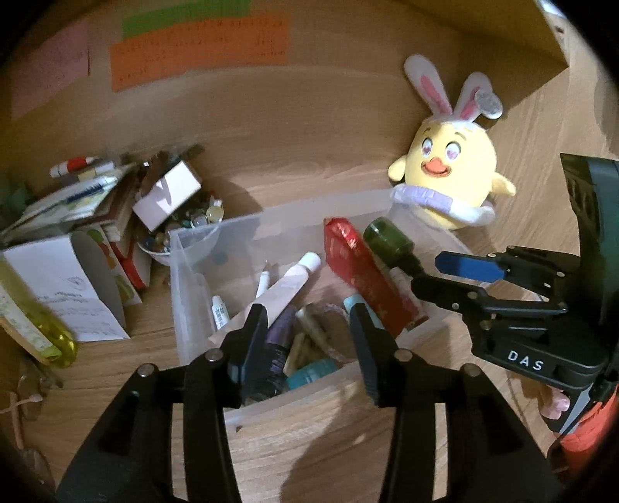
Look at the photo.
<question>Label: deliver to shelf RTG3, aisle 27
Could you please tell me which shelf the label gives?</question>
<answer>RTG3</answer>
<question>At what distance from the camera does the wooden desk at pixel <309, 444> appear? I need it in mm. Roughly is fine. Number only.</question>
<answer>139</answer>
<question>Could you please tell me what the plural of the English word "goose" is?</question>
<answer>Geese</answer>
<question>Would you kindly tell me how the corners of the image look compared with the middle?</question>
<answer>Darker, with black rounded edges</answer>
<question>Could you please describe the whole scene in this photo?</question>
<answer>A translucent plastic bin holding tubes, bottles and a shiny red packet sits on a wooden surface, with black gripper parts reaching in from the bottom and right. A yellow plush toy with bunny ears sits behind the bin, and books, papers and a bottle of yellowish liquid are on the left. Colored paper notes are stuck to the wooden panel at the back.</answer>
